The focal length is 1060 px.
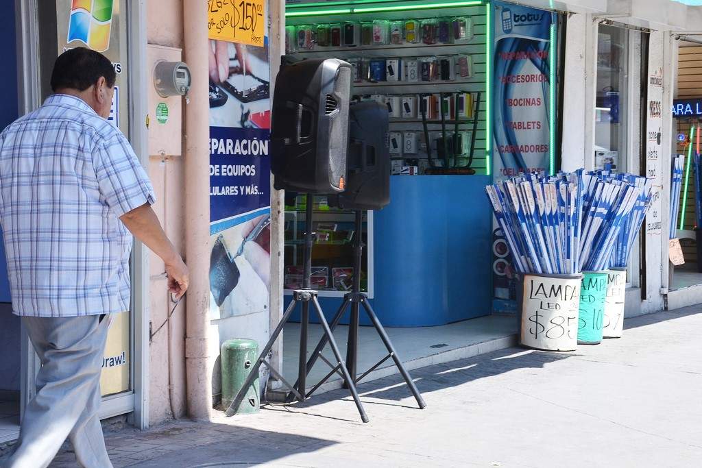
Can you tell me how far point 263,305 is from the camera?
22.0ft

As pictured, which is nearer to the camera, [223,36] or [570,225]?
[223,36]

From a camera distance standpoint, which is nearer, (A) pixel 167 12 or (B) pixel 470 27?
(A) pixel 167 12

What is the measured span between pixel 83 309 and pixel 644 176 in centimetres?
798

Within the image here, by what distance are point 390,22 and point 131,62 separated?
494 cm

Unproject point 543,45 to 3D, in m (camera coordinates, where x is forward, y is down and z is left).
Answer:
(9.98, -1.78, -1.82)

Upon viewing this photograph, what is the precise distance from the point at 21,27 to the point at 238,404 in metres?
2.47

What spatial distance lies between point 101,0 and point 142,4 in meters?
0.24

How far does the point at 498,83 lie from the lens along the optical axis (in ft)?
33.3

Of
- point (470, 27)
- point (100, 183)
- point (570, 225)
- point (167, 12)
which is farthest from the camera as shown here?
point (470, 27)

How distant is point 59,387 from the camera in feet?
12.8

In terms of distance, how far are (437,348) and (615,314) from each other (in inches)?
76.9

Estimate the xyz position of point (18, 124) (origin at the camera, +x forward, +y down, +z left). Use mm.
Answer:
(4078, -423, 1281)

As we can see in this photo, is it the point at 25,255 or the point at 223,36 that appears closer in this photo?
the point at 25,255

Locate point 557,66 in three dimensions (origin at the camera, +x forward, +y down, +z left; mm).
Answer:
(9914, -1568, -1937)

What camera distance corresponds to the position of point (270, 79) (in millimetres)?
6746

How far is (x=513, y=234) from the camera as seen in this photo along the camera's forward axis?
872 centimetres

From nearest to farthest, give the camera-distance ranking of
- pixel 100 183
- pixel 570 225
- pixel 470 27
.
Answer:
1. pixel 100 183
2. pixel 570 225
3. pixel 470 27

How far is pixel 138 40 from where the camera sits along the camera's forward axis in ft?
18.8

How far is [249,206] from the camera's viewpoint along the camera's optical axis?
258 inches

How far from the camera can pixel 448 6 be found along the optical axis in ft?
33.0

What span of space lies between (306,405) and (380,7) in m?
4.85

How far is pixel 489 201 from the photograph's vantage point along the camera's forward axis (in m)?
8.96
